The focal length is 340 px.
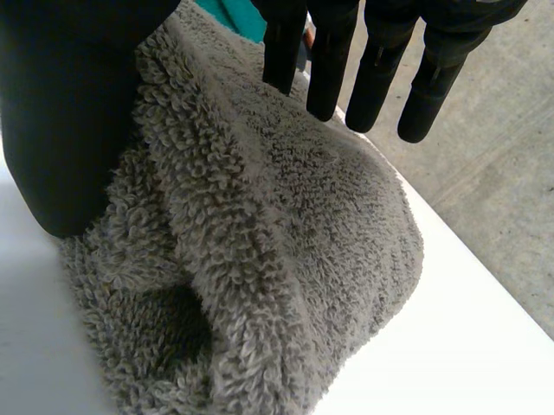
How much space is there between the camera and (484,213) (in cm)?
58.3

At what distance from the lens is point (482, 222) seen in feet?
1.915

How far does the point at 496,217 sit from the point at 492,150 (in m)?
0.115

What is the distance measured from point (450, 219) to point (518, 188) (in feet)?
0.374

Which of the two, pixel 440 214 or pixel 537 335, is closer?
pixel 537 335

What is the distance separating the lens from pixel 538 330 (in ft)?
1.611

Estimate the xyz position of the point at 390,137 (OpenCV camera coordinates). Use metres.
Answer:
(0.240, -0.139, 0.700)

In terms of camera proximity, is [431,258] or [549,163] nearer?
[431,258]

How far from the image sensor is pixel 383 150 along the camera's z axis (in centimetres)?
70.5

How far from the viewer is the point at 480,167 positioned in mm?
593

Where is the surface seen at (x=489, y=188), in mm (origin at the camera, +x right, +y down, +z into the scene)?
(370, -27, 581)

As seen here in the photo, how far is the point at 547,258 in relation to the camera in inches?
20.68

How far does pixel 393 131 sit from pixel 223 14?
411 mm

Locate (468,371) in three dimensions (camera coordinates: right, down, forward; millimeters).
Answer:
(125, 107, 216)

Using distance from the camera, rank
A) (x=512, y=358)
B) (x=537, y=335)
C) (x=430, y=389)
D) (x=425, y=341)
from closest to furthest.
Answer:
(x=430, y=389) < (x=425, y=341) < (x=512, y=358) < (x=537, y=335)

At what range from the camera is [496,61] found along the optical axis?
590 mm

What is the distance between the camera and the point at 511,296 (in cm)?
53.8

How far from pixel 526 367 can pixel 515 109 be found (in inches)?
17.43

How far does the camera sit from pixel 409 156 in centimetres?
67.2

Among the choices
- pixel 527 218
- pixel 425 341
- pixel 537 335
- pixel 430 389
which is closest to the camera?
pixel 430 389

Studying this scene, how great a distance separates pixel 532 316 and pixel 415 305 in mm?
439

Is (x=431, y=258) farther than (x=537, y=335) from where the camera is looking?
No
